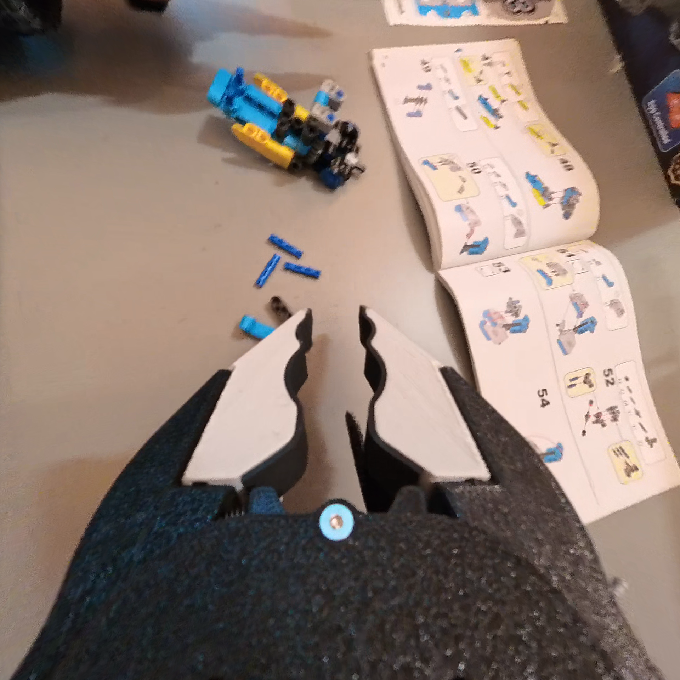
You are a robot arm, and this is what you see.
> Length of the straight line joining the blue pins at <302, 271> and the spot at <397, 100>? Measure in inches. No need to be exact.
about 6 in
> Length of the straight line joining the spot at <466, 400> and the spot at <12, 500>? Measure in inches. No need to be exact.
about 9 in
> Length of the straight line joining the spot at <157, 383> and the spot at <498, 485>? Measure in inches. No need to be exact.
about 7 in
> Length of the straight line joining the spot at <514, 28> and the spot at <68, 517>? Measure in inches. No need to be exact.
about 19 in
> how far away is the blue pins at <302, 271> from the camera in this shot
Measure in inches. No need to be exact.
about 7 in
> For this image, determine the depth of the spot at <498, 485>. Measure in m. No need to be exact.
about 0.06 m
